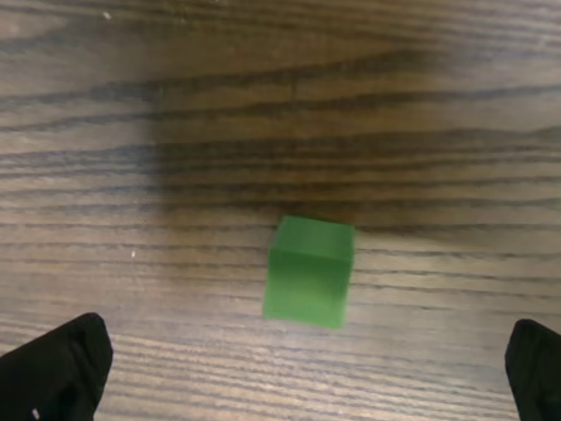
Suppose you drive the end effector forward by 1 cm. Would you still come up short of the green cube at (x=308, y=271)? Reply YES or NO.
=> YES
